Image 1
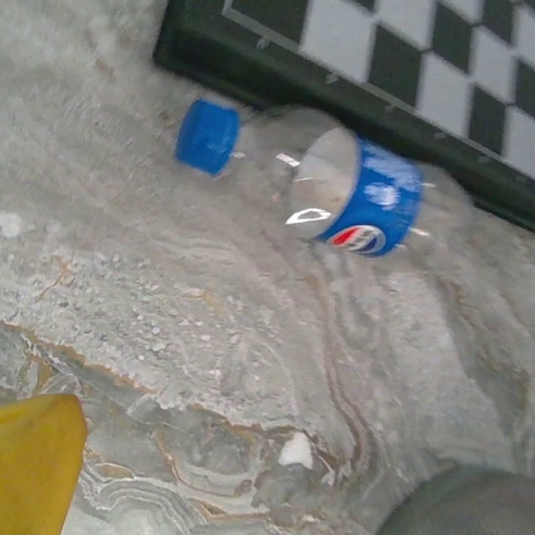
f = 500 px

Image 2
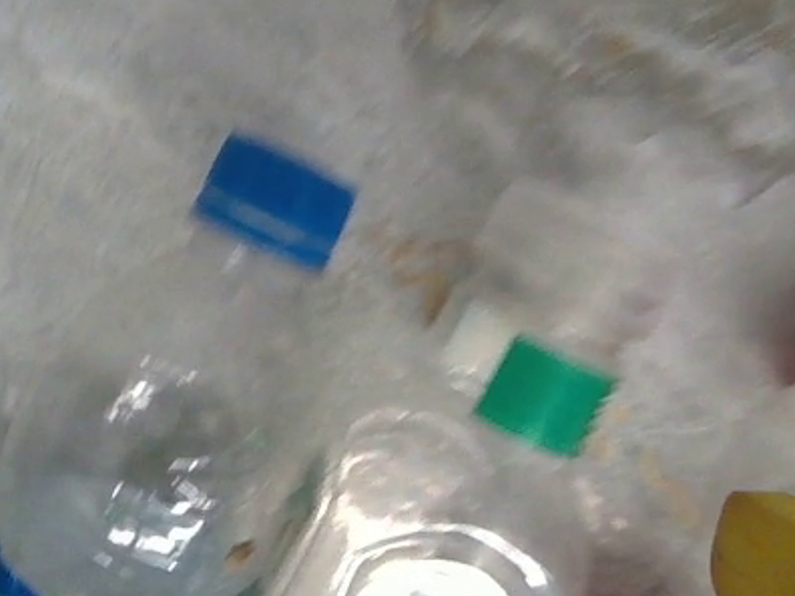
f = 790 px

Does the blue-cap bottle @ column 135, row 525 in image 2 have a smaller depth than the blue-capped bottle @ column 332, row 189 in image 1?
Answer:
Yes
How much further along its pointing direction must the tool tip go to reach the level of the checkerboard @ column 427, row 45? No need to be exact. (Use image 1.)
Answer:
~24 cm
